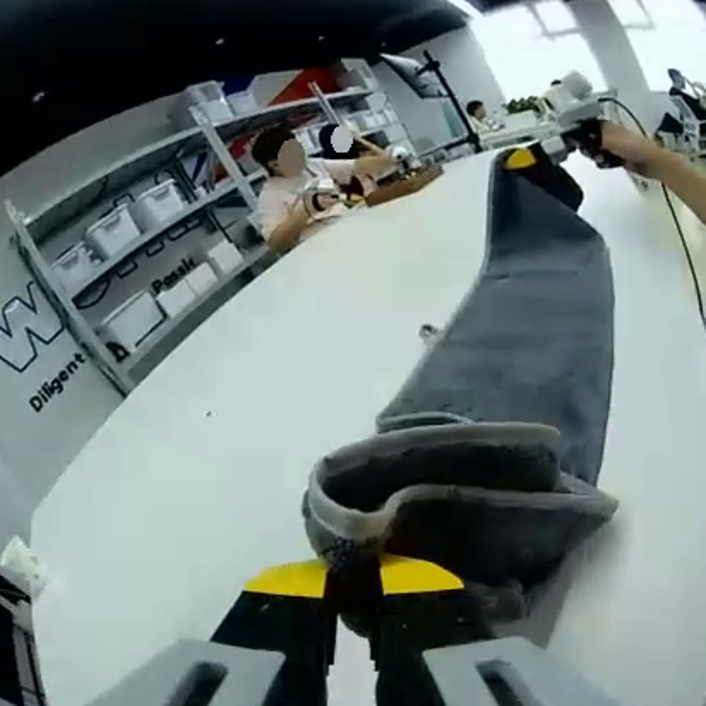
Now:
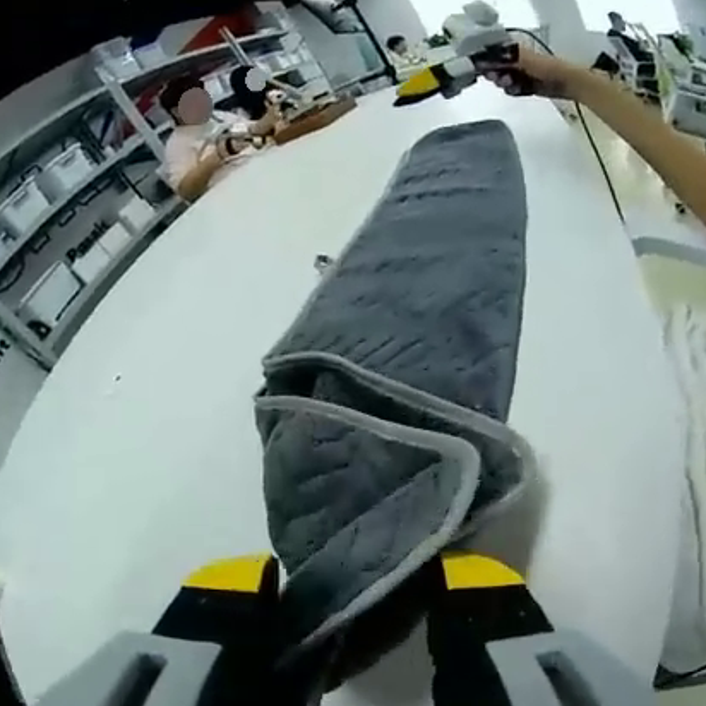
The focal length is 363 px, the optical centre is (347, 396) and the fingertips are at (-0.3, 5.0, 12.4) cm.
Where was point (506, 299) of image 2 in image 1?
[597, 379]
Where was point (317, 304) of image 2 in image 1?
[425, 372]
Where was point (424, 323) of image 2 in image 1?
[524, 398]
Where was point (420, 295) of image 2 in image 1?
[521, 372]
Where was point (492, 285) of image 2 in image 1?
[585, 366]
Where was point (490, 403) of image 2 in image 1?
[582, 474]
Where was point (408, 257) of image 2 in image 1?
[510, 335]
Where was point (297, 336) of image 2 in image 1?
[407, 400]
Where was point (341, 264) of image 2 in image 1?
[447, 336]
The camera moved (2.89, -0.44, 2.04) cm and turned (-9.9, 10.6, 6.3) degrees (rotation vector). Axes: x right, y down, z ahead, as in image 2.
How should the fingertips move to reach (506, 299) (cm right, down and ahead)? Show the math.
Same point in image 1: (597, 379)
Lens distortion: too large to triangulate
Estimated depth ≈ 22.3 cm
Right of the camera ≈ 10.8 cm
Down from the camera ≈ -6.6 cm
Offset = (right, down, depth) - fingertips = (10.8, -6.6, 22.3) - (-0.3, 5.0, 12.4) = (11.1, -11.6, 9.9) cm
Between the fingers? no
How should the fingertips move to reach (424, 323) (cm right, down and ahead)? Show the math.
Same point in image 1: (524, 398)
Lens distortion: too large to triangulate
Estimated depth ≈ 23.6 cm
Right of the camera ≈ 5.1 cm
Down from the camera ≈ -5.0 cm
Offset = (right, down, depth) - fingertips = (5.1, -5.0, 23.6) - (-0.3, 5.0, 12.4) = (5.4, -10.0, 11.2) cm
Between the fingers? no
